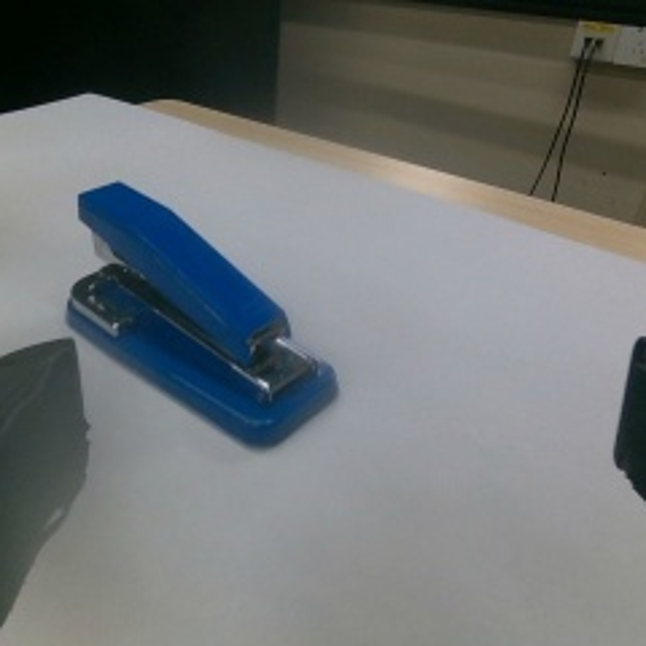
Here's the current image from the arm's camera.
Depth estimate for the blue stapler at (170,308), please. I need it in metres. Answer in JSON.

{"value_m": 0.242}

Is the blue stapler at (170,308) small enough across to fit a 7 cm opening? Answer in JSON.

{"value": true}

